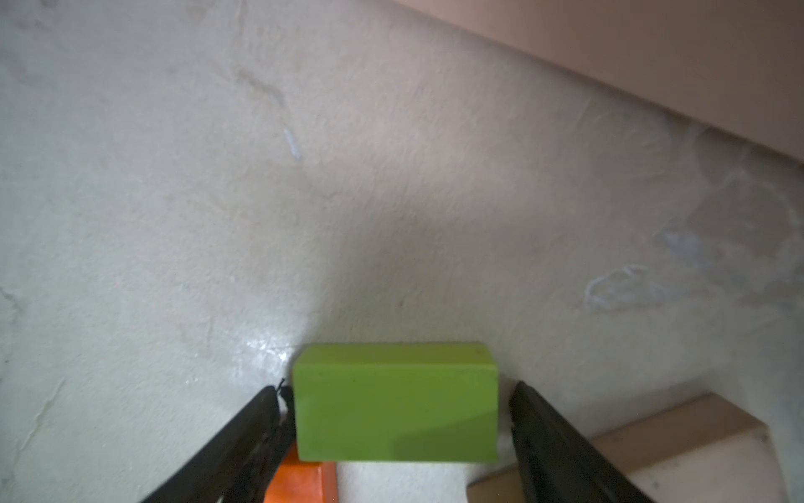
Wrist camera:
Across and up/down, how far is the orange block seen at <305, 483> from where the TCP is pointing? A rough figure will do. Left: 3 centimetres, down: 2 centimetres
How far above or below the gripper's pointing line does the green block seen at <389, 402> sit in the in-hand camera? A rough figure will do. Up: 1 centimetre
